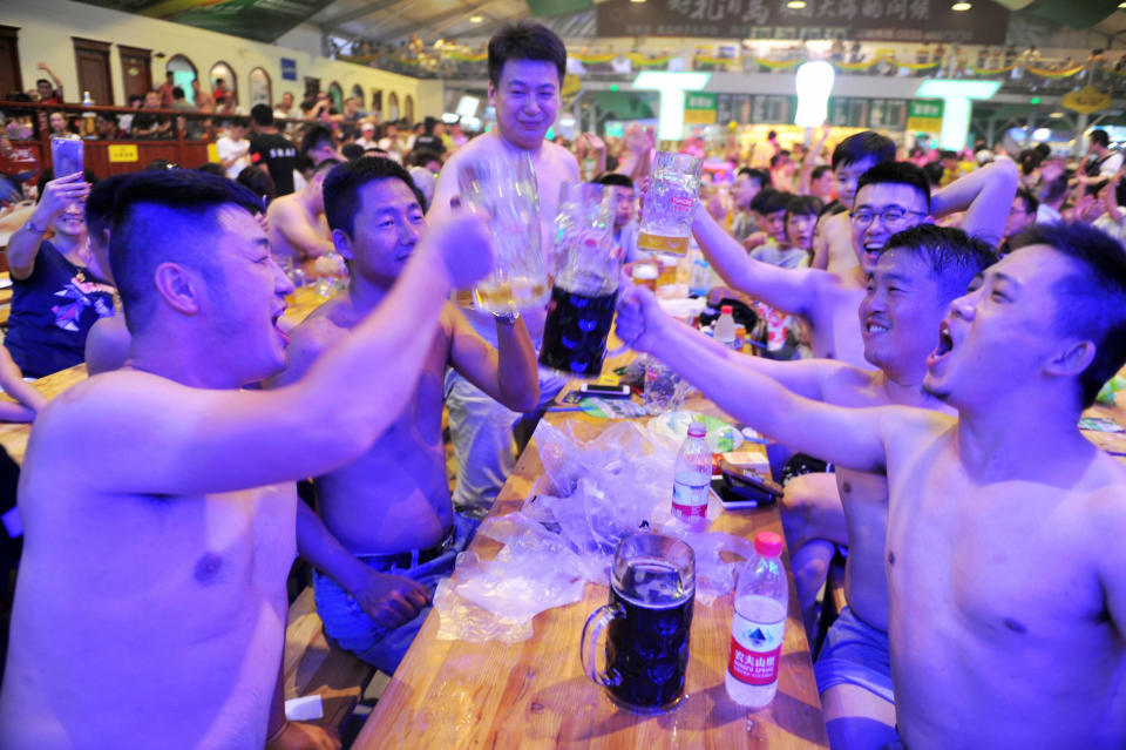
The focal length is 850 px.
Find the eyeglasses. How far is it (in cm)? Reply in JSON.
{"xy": [883, 215], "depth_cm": 164.0}
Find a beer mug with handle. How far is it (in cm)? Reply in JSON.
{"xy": [582, 282], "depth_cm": 100.3}
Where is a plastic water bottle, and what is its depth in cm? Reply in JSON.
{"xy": [759, 623], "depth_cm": 91.9}
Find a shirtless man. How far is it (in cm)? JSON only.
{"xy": [408, 450], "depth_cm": 139.2}
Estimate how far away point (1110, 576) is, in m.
0.863
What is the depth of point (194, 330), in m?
0.904
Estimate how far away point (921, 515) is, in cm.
104.8
